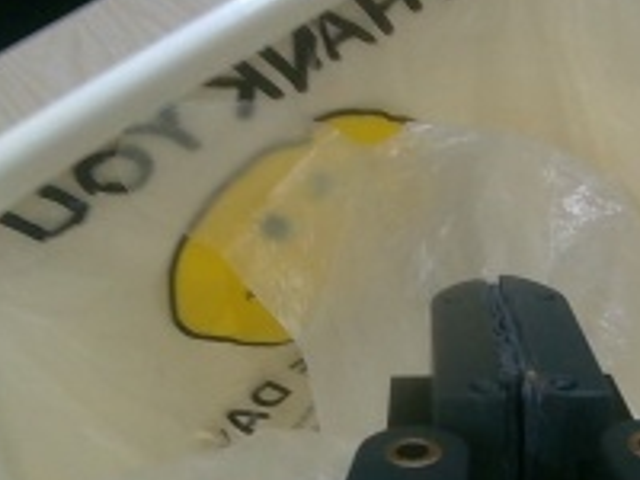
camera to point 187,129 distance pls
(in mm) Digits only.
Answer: 162
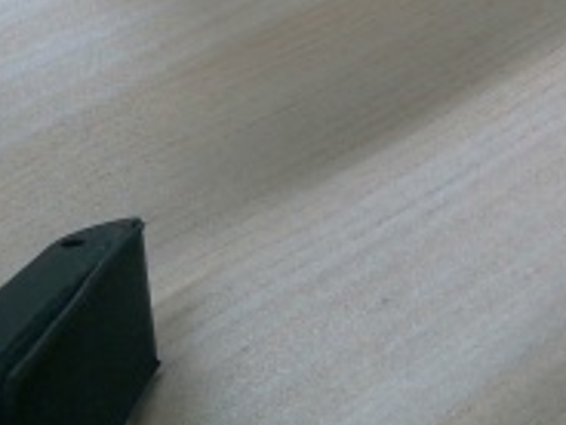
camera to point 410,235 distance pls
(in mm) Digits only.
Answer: 113
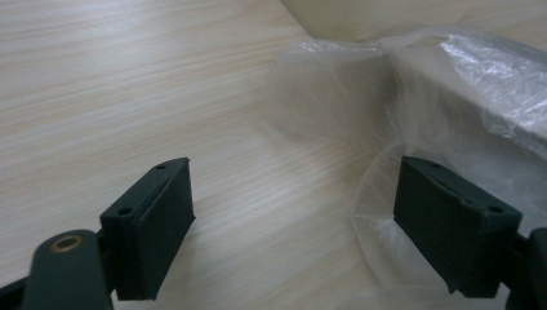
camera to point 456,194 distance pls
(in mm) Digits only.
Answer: 71
